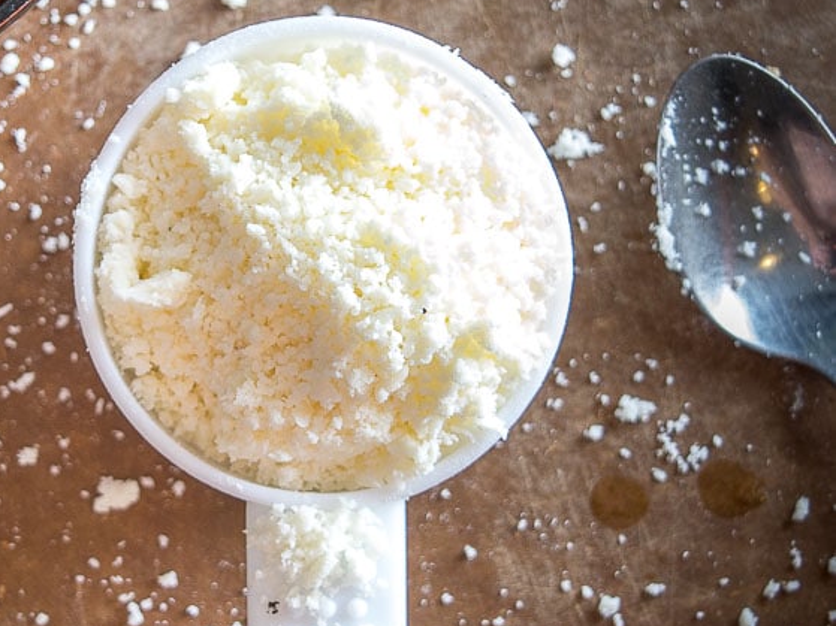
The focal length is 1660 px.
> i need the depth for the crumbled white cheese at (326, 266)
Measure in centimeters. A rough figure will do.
23
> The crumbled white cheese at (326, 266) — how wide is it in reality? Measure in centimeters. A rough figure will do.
7
